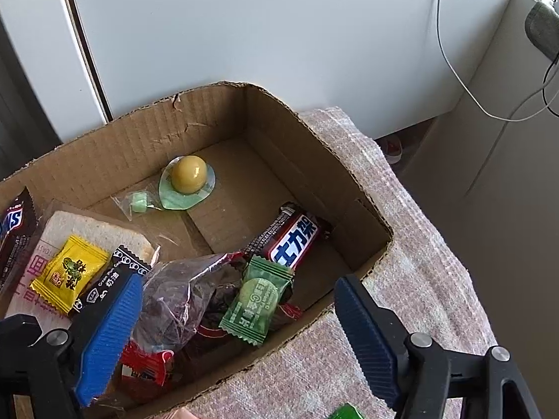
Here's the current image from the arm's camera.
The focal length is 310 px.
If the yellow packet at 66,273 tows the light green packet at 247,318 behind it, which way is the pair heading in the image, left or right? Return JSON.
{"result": "left"}
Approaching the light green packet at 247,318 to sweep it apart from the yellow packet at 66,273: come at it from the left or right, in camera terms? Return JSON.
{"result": "left"}
